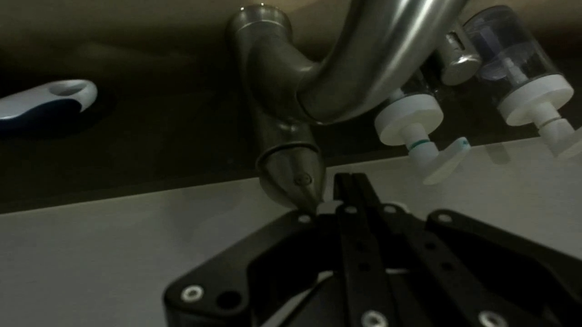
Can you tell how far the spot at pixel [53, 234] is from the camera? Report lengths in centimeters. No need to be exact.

31 centimeters

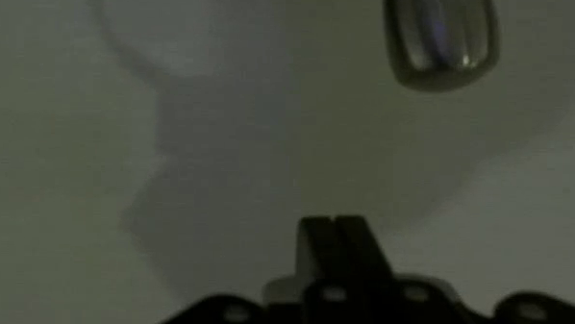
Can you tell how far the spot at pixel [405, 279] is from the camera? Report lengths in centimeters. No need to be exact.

14 centimeters

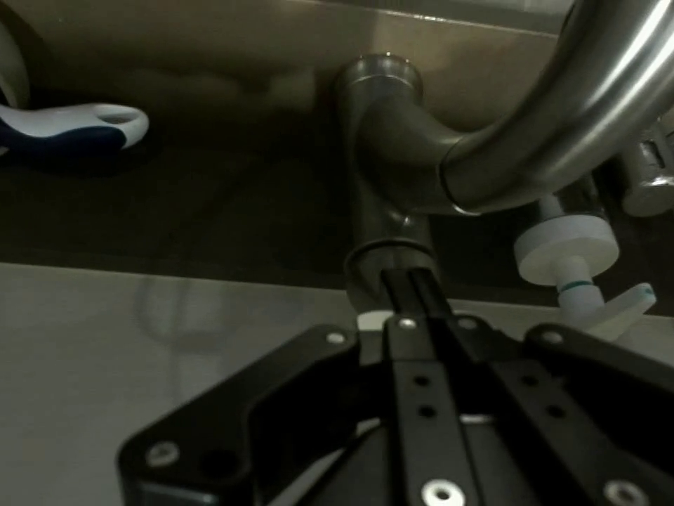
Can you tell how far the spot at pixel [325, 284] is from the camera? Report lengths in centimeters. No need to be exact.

38 centimeters

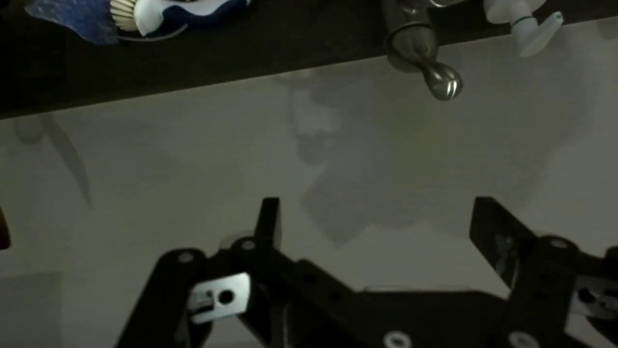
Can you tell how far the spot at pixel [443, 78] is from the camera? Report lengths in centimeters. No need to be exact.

27 centimeters

